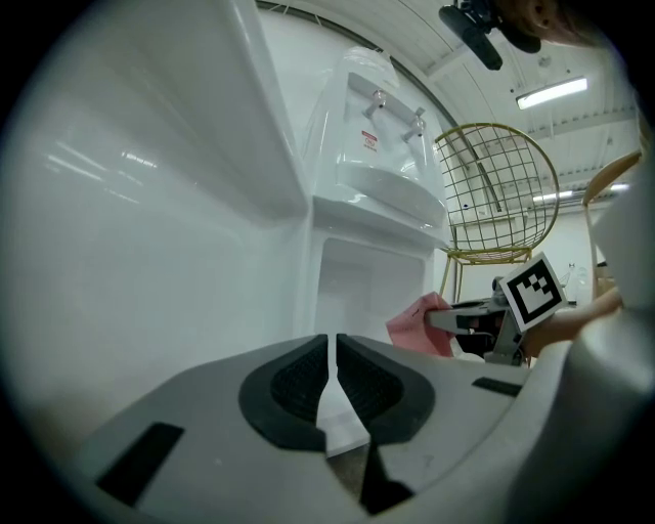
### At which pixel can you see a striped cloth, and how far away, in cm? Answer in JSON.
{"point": null, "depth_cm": null}

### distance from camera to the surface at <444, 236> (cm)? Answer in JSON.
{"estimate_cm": 25.6}

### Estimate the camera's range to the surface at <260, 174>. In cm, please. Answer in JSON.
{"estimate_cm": 8.6}

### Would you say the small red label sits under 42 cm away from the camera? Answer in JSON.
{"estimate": true}

